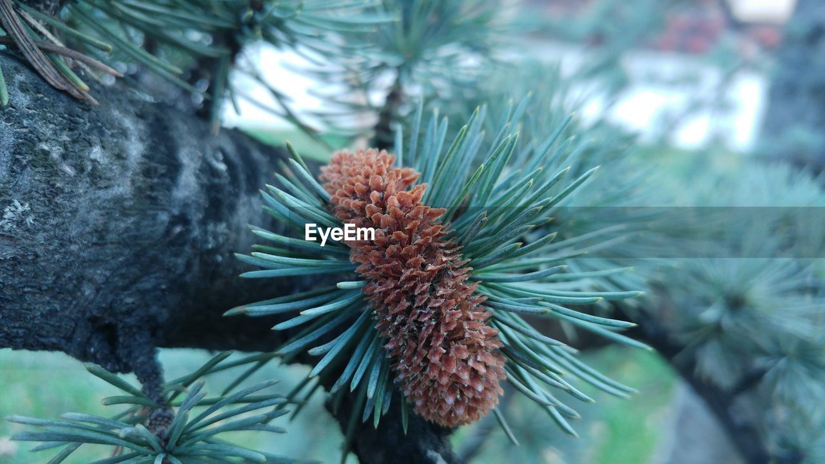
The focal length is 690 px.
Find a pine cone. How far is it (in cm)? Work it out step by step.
Pixel: (417, 290)
Opposite edges: (356, 152), (474, 419)
Size in the image = sqrt((474 - 356)**2 + (419 - 152)**2) = 292 px
True size ~ 4.6 cm
Depth = focal length * true size / size in the image = 690 * 4.6 / 292 = 10.9 cm
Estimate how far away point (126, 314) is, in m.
0.119
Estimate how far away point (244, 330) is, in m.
0.138
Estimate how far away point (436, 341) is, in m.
0.104
